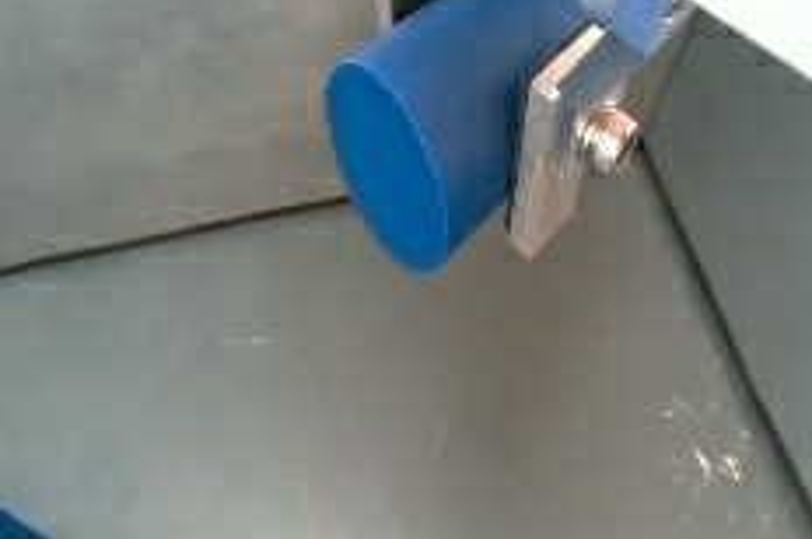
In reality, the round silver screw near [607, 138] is 11 mm wide.
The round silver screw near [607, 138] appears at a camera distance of 111 mm.
